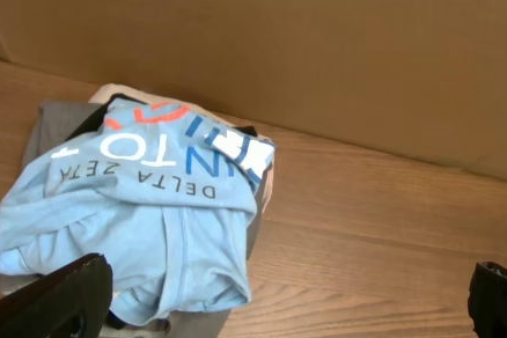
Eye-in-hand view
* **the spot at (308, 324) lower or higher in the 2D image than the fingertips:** lower
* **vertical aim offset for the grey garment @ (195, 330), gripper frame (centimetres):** 30 down
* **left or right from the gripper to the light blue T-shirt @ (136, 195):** left
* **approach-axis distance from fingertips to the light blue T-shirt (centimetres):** 20
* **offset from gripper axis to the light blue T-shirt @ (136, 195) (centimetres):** 14 left, then 11 down
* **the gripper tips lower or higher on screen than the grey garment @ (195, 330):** higher
